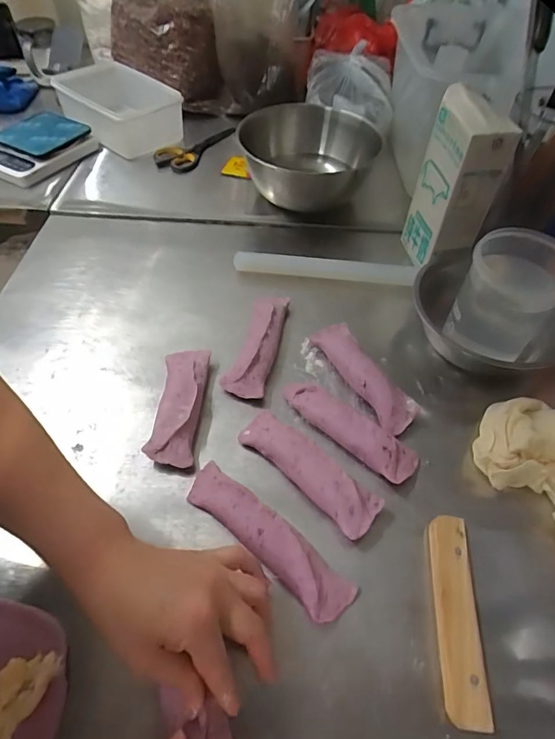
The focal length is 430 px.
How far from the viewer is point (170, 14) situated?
0.782m

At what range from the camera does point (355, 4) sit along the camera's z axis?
0.848 meters

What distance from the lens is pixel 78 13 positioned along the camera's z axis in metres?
0.967

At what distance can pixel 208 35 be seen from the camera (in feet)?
2.568

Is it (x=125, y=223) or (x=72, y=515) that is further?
(x=125, y=223)

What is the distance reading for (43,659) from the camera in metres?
0.326

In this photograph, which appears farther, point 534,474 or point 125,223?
point 125,223

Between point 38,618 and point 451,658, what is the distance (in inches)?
12.58

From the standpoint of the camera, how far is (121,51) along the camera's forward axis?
0.851m

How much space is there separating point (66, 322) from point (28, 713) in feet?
1.309

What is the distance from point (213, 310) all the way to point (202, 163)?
377mm

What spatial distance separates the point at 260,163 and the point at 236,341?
0.272 m

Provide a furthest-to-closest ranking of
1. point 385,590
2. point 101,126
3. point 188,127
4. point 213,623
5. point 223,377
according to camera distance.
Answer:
point 188,127 → point 101,126 → point 223,377 → point 385,590 → point 213,623

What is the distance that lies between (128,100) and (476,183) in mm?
735

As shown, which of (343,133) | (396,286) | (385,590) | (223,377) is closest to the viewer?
(385,590)

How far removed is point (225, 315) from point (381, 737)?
1.407 feet

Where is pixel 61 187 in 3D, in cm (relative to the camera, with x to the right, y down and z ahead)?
(-37.1, -31.4, 74.5)

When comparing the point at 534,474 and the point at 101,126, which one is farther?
the point at 101,126

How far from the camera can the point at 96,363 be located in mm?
509

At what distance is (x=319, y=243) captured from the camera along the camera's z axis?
672 millimetres

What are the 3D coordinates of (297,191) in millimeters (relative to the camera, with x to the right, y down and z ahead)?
(29, -258, 629)

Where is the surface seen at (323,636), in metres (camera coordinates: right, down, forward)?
(0.037, 0.214, 0.347)

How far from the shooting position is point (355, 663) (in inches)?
13.23
